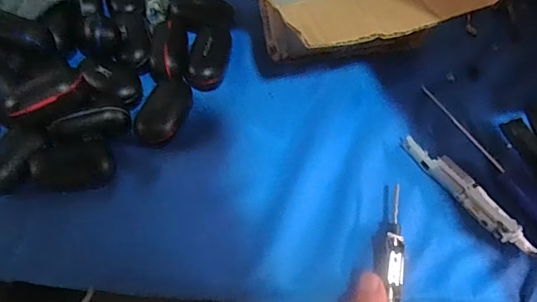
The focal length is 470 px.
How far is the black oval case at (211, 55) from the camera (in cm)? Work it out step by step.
Opposite edges: (215, 27), (202, 91)
Real size ≈ 6.2 cm
Size in the image = √((215 − 202)² + (91 − 27)²) = 65 px
Depth = focal length × real size / size in the image = 470 × 6.2 / 65 = 44.8 cm
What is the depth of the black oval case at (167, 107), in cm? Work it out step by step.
Opposite edges: (184, 81), (143, 143)
Real size ≈ 6.6 cm
Size in the image = √((184 − 143)² + (143 − 81)²) = 74 px
Depth = focal length × real size / size in the image = 470 × 6.6 / 74 = 41.9 cm
